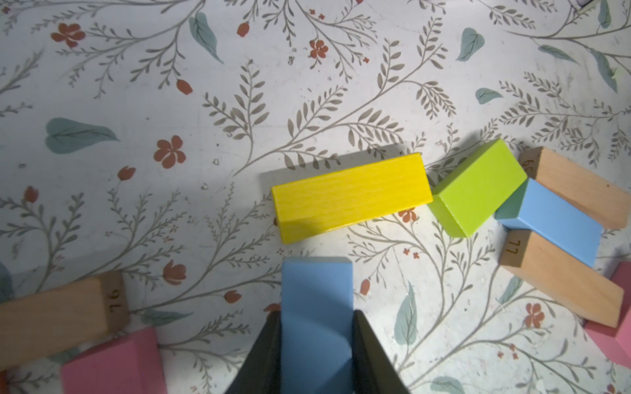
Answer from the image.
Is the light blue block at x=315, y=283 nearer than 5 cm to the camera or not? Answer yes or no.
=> no
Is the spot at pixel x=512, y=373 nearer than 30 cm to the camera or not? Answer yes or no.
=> yes
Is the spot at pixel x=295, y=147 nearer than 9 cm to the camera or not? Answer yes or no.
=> no
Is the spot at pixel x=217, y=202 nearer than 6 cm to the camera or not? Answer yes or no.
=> no
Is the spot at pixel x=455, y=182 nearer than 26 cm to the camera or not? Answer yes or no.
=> yes
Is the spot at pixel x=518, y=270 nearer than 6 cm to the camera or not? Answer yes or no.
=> no
